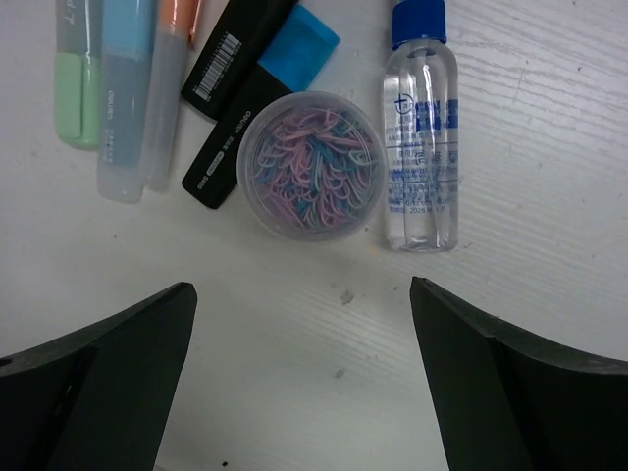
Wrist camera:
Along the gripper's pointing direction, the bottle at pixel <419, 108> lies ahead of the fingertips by 2.6 in.
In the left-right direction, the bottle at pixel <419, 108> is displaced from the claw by 2.0 in to the right.
